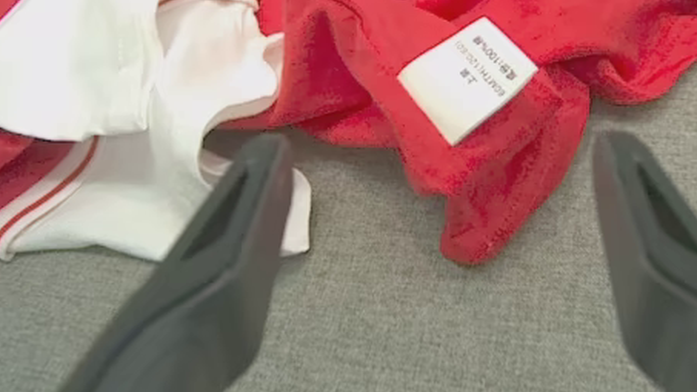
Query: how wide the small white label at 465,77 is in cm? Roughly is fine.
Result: 3 cm
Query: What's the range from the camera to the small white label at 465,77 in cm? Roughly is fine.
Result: 22 cm
